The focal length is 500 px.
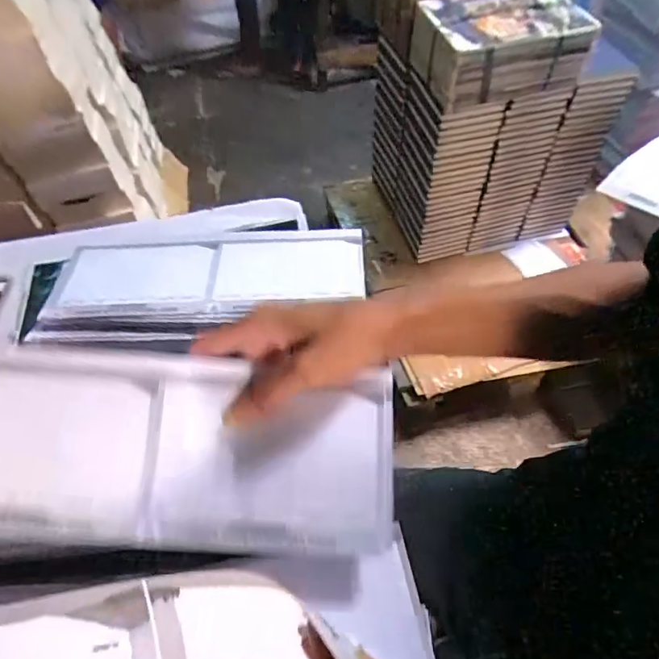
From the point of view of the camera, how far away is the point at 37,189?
1282mm

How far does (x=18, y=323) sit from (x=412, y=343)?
43.3 cm

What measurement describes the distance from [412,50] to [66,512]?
1145 millimetres

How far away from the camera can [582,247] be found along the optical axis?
1463 millimetres

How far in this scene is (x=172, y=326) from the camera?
0.482 m

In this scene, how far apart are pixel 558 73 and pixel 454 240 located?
0.470 m

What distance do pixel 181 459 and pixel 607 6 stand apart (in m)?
1.945

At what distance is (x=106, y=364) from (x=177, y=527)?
4.63 inches

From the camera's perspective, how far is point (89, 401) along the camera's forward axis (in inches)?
13.26

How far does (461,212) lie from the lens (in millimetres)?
1345

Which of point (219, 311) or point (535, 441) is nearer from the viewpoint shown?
point (219, 311)

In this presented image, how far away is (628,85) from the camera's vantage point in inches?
45.90

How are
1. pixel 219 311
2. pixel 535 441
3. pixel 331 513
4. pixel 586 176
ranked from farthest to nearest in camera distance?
1. pixel 586 176
2. pixel 535 441
3. pixel 219 311
4. pixel 331 513

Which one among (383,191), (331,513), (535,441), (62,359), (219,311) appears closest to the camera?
(331,513)

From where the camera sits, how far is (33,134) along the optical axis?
116.8 centimetres

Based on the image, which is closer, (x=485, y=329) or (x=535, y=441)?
(x=485, y=329)

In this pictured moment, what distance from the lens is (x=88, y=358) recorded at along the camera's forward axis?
34.1 cm

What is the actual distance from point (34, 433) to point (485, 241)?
1317mm

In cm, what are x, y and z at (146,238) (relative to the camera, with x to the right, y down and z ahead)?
(-20.2, -10.0, 55.8)

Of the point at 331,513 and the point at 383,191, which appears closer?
the point at 331,513

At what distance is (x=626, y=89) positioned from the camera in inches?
46.16

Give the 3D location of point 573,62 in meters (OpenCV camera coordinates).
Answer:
(0.507, -0.554, 1.052)

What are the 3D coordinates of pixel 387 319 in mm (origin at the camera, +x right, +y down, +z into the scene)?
(38, -6, 327)
